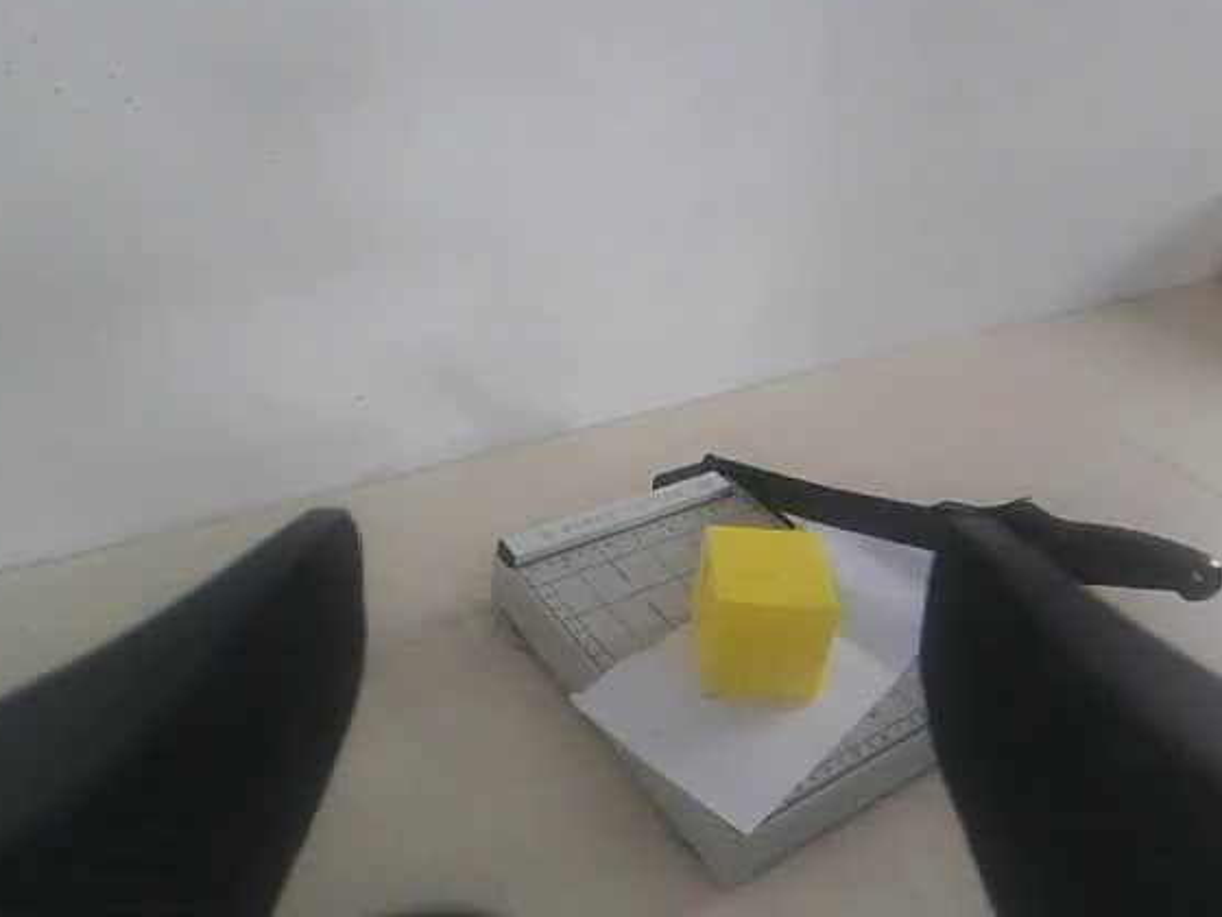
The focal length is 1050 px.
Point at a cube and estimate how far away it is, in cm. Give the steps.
Pixel: (764, 610)
Edges: (757, 700), (775, 530)
Apparent size = sqrt((775 - 757)**2 + (700 - 530)**2) = 171 px
Physical size ~ 8.6 cm
Distance from the camera = focal length * physical size / apparent size = 1050 * 8.6 / 171 = 52.8 cm
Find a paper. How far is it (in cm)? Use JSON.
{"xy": [736, 754], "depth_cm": 50.4}
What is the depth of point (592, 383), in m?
0.794
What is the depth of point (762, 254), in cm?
83.3
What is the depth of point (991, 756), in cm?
10.3
